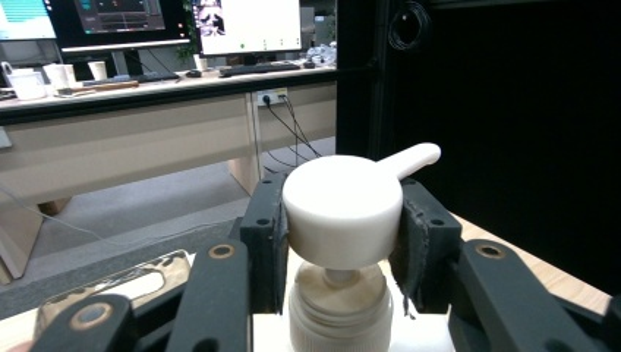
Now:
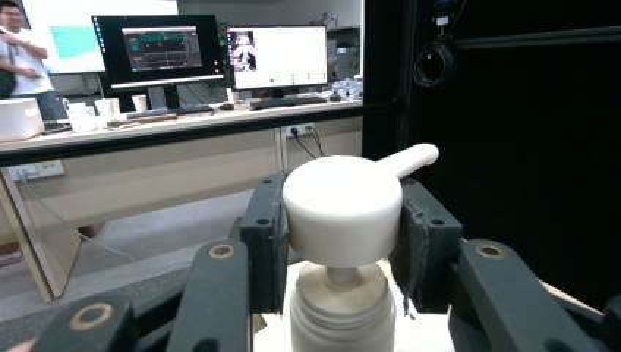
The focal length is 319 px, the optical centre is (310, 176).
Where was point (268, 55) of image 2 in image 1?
[238, 17]
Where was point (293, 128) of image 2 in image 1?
[265, 96]
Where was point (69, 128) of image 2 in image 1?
[14, 96]
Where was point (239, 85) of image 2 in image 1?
[206, 51]
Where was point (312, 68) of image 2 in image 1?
[285, 32]
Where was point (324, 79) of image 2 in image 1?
[298, 45]
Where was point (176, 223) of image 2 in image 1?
[146, 199]
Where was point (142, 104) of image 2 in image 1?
[101, 72]
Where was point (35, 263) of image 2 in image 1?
out of view
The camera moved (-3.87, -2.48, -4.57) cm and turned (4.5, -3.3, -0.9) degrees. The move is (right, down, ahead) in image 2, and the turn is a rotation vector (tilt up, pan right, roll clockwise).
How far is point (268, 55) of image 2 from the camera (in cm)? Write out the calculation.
In image 1: (238, 17)
Lens distortion: small
Without the rotation = (238, 17) rotated by (-4.5, 3.3, 0.9) degrees = (261, 48)
Disparity in x = 261 − 268 = -7 px, too small to triangulate
Depth by eye ≈ 185.3 cm
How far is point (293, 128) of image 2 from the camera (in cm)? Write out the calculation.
In image 1: (265, 96)
Lens distortion: small
Without the rotation = (265, 96) rotated by (-4.5, 3.3, 0.9) degrees = (285, 122)
Disparity in x = 285 − 293 = -8 px, too small to triangulate
Depth by eye ≈ 172.7 cm
